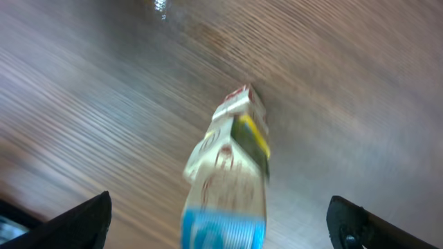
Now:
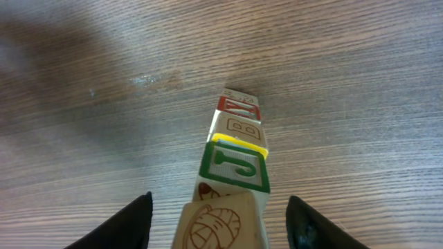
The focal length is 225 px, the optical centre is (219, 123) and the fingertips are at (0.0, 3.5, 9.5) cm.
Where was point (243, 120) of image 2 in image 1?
[260, 121]
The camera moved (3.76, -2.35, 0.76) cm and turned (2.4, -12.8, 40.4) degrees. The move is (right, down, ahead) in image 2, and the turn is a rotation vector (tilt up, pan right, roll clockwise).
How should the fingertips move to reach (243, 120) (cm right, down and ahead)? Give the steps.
Match in image 1: (260, 121)
Lens distortion: small
With the camera's turn undone = (260, 121) rotated by (-2.4, 12.8, -40.4) degrees = (302, 84)
Parallax in x = 302 − 243 = 59 px
Pixels from centre = 302 − 219 = 83 px
Depth = (focal length × move right − pixels from centre × move ahead) / parallax = (225 × 3.76 − 83 × 0.76) / 59 = (846 − 63.08) / 59 = 782.92 / 59 = 13.3 cm
Right of the camera = (x − centre x) × depth / focal length = (243 − 219) × 13.3 / 225 = 1.4 cm
Down from the camera = (y − centre y) × depth / focal length = (120 − 123) × 13.3 / 225 = -0.2 cm
From the fingertips = (right, down, depth) − fingertips = (1.4, -0.2, 13.3) − (0.0, 3.5, 9.5) = (1.4, -3.7, 3.8) cm
Between the fingers? no
